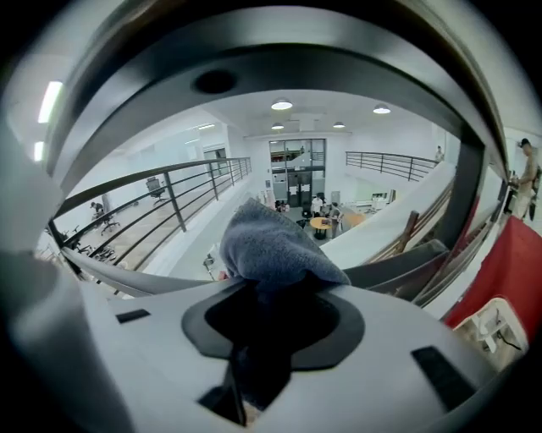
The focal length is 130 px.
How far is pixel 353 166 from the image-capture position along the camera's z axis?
276.14 inches

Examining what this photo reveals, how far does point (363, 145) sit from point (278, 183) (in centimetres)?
582.3

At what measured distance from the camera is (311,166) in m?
8.400

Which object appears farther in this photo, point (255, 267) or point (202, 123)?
point (202, 123)

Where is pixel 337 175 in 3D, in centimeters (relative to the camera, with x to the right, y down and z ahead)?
(463.0, -260.1, 826.7)

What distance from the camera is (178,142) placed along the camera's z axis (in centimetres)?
430.6

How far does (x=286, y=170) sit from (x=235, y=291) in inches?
353.94

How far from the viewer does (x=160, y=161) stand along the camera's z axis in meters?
4.541

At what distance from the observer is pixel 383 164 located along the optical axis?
4618 millimetres

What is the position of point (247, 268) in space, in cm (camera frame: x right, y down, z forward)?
(-1.9, 4.5, 9.8)

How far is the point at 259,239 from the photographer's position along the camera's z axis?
3.81 inches

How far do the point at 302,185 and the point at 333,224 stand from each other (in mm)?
4328

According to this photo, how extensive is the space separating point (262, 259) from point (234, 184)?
15.148 ft

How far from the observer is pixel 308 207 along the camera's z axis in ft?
24.661

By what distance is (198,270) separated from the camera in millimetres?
1560

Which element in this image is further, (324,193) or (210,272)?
(324,193)

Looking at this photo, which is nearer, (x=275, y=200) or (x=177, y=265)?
(x=177, y=265)
